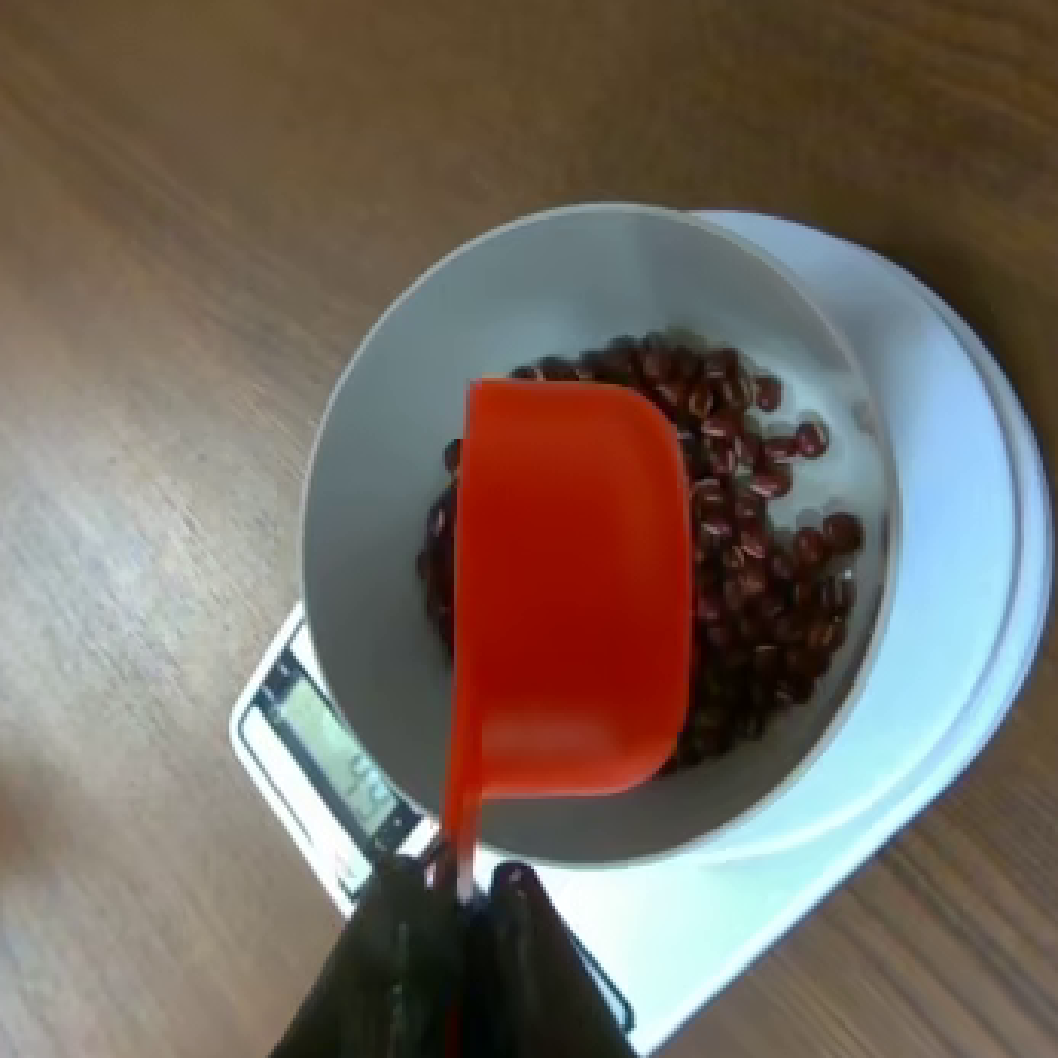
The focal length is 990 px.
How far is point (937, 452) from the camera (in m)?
0.189
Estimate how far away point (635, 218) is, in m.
0.177
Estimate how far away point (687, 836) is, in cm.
16.7
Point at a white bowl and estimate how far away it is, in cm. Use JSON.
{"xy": [580, 275], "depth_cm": 19.9}
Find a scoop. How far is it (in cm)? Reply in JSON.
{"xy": [574, 529], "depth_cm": 10.5}
